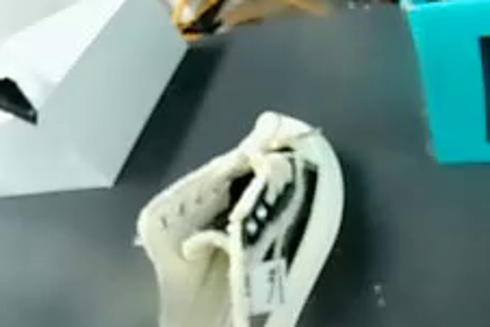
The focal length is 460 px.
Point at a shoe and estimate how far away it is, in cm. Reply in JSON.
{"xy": [239, 234], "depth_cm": 29.2}
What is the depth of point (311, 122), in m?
0.460
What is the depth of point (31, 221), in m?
0.612
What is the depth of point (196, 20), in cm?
223.3
